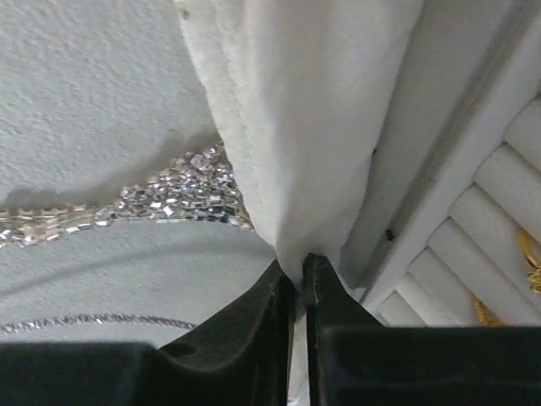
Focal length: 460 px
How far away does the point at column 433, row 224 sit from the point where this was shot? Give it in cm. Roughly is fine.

12 cm

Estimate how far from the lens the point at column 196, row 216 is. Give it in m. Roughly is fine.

0.12 m

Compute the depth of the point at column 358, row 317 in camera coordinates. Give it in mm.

92 mm

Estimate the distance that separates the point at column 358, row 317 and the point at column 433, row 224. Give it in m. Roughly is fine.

0.04 m

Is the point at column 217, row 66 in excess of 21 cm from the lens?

no

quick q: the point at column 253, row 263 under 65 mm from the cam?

no

